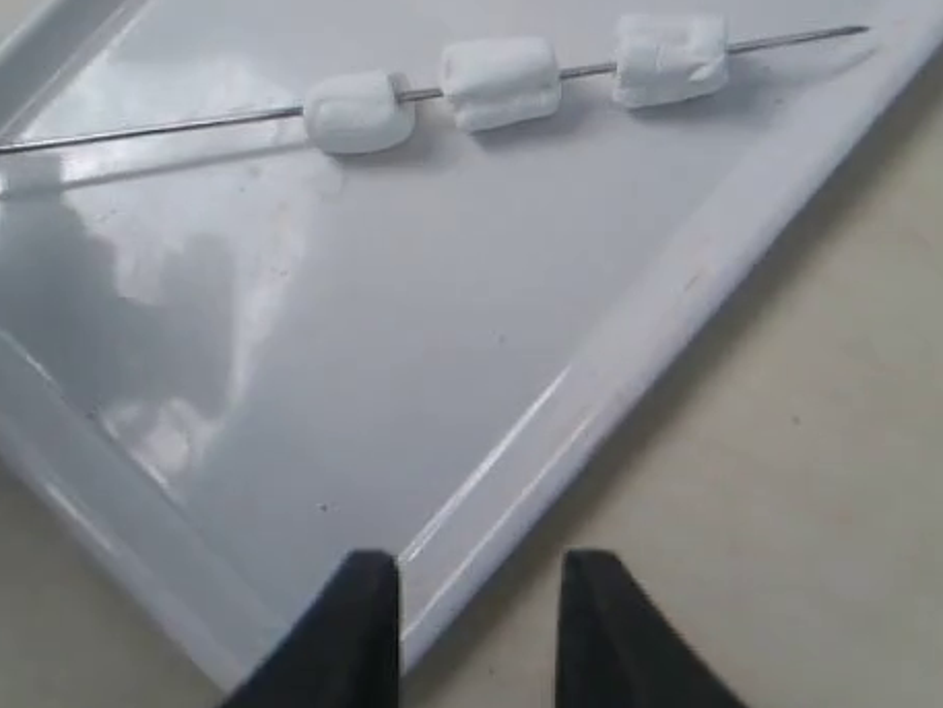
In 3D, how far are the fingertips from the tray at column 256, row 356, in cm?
roughly 14.5cm
